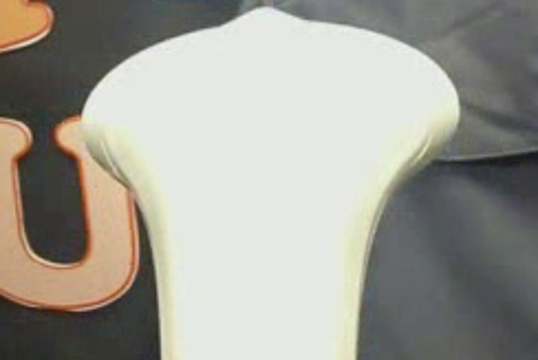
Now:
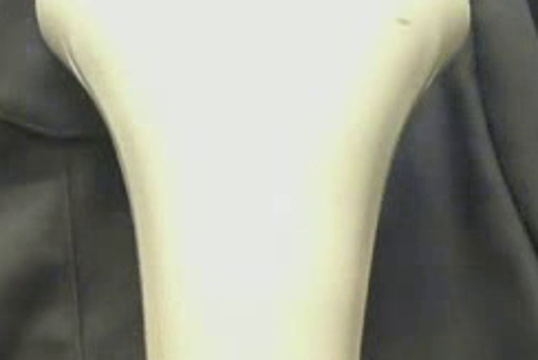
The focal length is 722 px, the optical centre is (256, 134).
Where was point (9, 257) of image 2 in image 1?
out of view
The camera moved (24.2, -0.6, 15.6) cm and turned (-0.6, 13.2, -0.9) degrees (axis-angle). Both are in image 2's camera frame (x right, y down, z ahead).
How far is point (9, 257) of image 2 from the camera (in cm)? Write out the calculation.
Same point in image 1: out of view, so can't triangulate
Depth ≈ 20.0 cm
